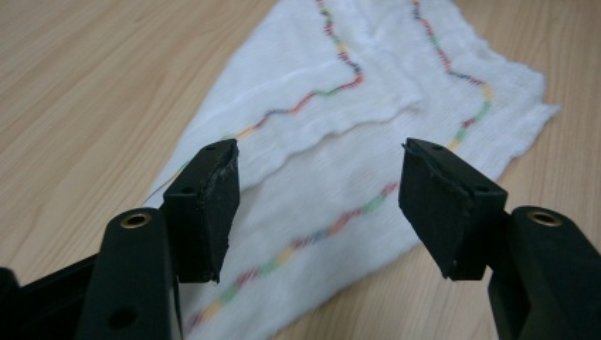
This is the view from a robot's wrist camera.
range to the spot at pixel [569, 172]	16 cm
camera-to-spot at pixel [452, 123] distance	18 cm
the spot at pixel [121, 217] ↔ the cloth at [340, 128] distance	13 cm
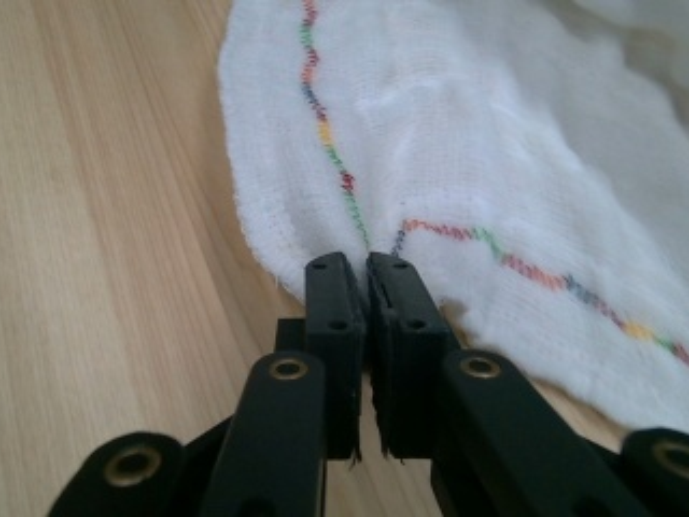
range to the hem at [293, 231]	11 cm
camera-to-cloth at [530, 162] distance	15 cm
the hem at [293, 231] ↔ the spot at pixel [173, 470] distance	7 cm
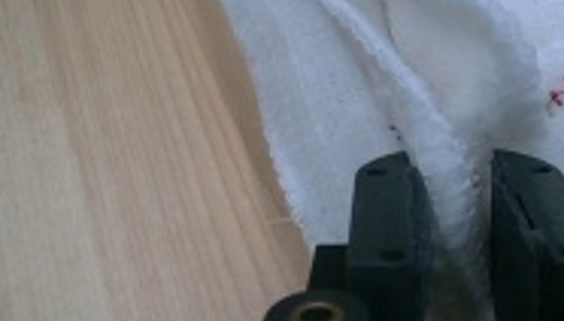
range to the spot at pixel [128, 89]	15 cm
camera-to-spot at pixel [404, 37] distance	10 cm
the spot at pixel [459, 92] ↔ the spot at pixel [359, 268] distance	4 cm
